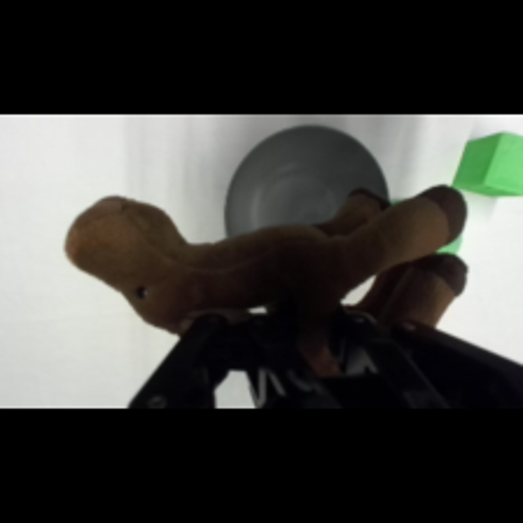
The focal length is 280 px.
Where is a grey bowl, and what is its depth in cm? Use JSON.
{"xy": [297, 176], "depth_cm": 34.1}
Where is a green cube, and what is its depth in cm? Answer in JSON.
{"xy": [491, 166], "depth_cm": 30.6}
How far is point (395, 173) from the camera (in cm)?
35.3
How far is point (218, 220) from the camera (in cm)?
35.8
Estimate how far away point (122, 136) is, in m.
0.336
